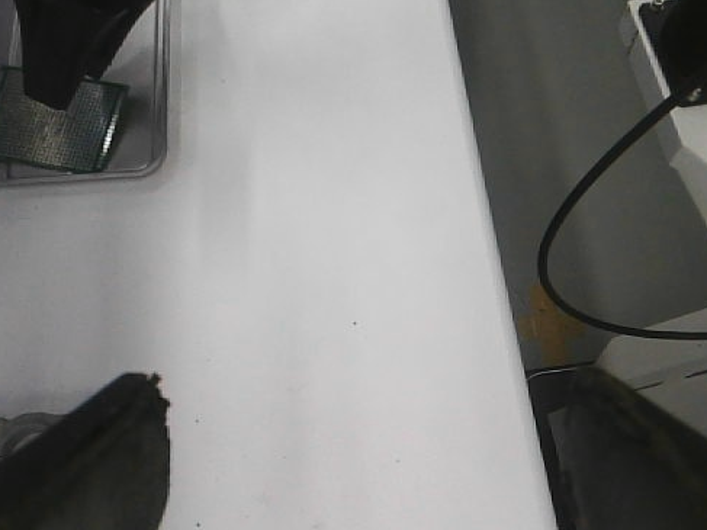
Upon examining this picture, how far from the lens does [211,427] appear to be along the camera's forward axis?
0.351m

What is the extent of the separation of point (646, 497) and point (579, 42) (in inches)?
57.13

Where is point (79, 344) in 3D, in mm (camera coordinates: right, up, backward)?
(-141, -41, -368)

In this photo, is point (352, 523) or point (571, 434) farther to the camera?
point (352, 523)

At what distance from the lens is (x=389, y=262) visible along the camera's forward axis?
0.385 m

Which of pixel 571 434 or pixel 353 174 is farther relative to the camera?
pixel 353 174

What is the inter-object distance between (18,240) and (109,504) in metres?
0.342

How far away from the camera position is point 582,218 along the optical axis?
4.084 feet

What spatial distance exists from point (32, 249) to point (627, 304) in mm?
1010

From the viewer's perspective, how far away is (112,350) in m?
0.367

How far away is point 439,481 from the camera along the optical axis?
1.116 feet

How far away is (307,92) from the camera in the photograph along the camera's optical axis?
432 mm

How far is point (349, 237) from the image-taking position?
1.284 feet

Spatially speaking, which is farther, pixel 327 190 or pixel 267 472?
pixel 327 190

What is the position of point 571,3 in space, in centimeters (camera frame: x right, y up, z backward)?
(44.0, 52.9, -143.9)

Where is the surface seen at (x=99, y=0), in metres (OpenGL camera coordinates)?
(-0.119, 0.124, -0.336)

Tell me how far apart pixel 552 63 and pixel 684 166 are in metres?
1.026

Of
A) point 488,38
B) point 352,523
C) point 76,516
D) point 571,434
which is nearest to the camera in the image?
point 76,516

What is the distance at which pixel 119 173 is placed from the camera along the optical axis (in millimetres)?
403

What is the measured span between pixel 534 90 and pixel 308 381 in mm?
1130

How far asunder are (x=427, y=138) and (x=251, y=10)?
0.481 feet

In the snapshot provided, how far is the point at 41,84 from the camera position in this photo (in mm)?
366

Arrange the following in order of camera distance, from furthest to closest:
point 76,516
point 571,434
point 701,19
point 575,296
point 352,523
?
point 575,296, point 701,19, point 352,523, point 571,434, point 76,516
